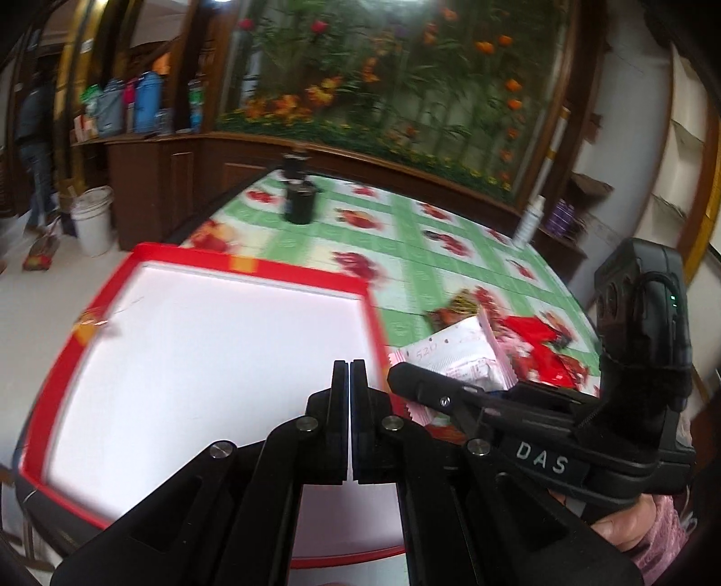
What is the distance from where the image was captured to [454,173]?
132.5 centimetres

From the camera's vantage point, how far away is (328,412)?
87mm

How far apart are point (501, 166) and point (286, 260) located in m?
1.520

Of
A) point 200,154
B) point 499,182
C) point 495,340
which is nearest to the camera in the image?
point 495,340

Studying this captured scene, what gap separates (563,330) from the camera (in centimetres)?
40.4

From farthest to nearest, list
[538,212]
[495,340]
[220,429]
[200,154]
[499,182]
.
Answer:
1. [499,182]
2. [200,154]
3. [538,212]
4. [220,429]
5. [495,340]

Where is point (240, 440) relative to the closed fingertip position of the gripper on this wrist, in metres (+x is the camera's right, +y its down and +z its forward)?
(-0.072, 0.063, 0.030)

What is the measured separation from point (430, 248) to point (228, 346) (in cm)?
40.2

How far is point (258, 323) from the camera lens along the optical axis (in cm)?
24.9

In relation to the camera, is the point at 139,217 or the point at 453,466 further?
the point at 139,217

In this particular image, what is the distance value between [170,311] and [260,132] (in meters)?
1.292

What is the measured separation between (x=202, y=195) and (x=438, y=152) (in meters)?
1.313

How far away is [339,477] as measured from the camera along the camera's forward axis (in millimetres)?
66

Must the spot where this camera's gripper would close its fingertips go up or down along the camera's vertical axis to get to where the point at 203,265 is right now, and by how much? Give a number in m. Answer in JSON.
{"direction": "up", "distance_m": 0.066}

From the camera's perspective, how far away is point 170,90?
93.8cm

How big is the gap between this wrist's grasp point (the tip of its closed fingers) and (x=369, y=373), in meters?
0.113

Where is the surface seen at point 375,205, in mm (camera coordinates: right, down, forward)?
(66, -208, 617)

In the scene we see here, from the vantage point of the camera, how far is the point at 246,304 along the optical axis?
0.261 m

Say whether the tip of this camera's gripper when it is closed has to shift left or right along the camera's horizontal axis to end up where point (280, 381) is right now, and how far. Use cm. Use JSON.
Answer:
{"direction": "left", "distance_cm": 5.3}

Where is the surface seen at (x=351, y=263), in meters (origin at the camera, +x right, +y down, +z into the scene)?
(0.006, -0.045, 0.386)

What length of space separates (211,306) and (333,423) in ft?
0.693

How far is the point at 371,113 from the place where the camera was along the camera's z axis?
3.847ft

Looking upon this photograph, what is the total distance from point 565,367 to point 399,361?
0.279 m

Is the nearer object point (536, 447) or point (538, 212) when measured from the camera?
point (536, 447)

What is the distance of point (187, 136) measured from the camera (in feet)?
3.508

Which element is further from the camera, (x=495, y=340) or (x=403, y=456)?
(x=495, y=340)

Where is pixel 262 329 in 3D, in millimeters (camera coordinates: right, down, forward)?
(-77, 31, 244)
